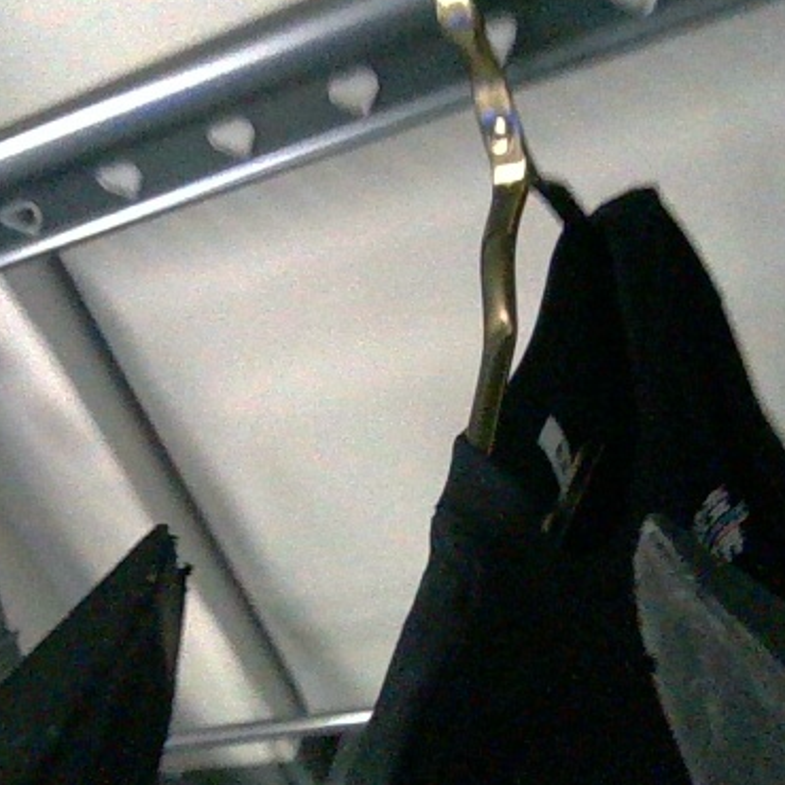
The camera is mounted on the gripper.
Input: In which lateral direction, left or right, does the rail at (172, 132) sit relative to the gripper?
Output: Left
Input: If the hand keeps moving straight where it points, how far until the fingertips are level with the rail at (172, 132)?
Output: 23.5 cm
